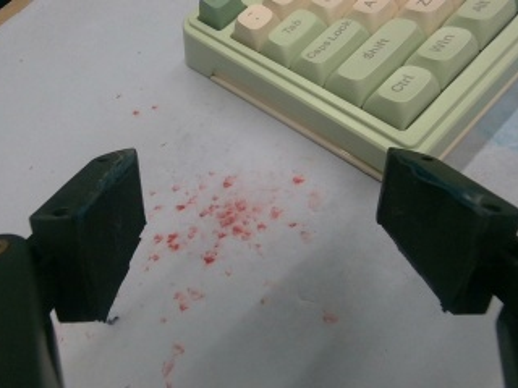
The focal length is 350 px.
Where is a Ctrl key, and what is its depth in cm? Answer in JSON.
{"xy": [403, 96], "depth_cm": 12.3}
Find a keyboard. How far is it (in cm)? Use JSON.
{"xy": [379, 75], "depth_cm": 13.2}
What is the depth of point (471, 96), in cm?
12.5
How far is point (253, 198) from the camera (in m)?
0.154
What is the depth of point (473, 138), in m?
0.138
